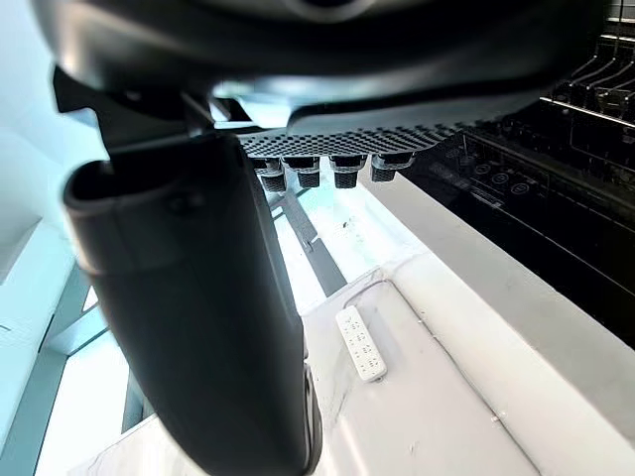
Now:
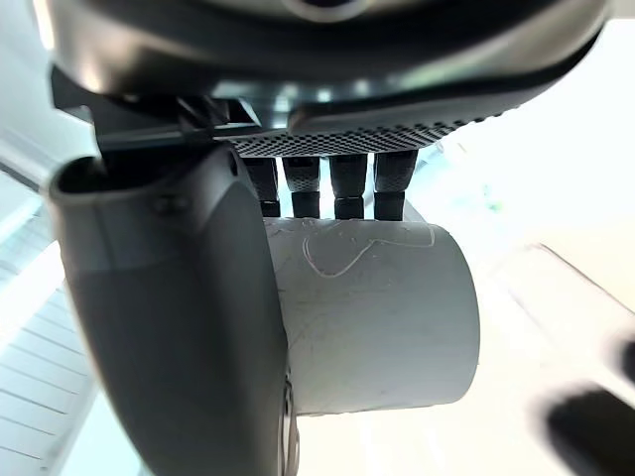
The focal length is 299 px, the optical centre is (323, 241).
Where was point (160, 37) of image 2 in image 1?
on the gripper
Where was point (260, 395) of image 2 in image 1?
on the gripper
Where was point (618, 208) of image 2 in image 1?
[405, 276]
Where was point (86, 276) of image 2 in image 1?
on the gripper
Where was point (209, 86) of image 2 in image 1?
on the gripper
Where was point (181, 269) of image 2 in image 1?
on the gripper
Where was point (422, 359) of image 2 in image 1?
out of view
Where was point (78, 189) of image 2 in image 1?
on the gripper
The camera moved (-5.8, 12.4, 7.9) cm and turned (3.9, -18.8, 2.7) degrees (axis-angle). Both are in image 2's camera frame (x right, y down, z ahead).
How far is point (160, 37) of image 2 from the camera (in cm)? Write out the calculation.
In image 1: it moves with the camera, so can't triangulate
Depth ≈ 4.4 cm
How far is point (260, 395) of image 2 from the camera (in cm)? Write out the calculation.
In image 1: it moves with the camera, so can't triangulate
Depth ≈ 6.3 cm
